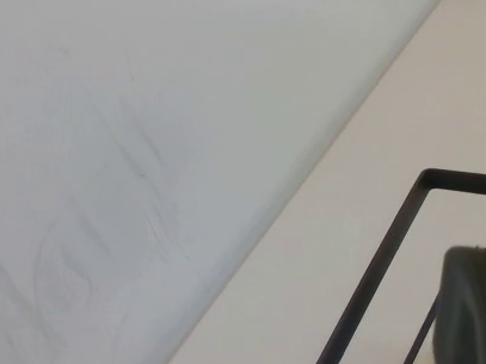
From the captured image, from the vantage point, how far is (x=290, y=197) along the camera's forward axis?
577 mm

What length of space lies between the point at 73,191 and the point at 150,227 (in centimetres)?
7.0

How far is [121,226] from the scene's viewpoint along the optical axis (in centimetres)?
44.6

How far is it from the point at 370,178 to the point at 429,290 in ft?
0.39

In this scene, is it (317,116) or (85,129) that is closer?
(85,129)

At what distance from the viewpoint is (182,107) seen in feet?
1.53

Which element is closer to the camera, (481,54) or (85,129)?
(85,129)

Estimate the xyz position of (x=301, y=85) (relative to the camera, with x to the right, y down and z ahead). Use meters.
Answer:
(0.046, -0.076, 0.563)

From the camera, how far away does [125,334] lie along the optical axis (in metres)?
0.47

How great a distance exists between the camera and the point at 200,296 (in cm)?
51.9

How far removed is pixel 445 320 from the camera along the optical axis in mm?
116

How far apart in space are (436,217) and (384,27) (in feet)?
0.72

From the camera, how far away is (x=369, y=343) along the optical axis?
1.442 ft

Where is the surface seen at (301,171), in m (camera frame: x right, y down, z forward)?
(0.047, -0.009, 0.581)

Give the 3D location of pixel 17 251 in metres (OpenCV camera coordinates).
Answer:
(-0.122, 0.037, 0.392)

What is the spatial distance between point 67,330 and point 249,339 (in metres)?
0.12

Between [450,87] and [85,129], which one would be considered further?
[450,87]

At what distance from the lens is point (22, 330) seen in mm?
404

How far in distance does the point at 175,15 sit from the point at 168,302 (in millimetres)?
192

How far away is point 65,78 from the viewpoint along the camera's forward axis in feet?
1.30

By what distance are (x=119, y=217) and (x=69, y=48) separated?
10.9 centimetres
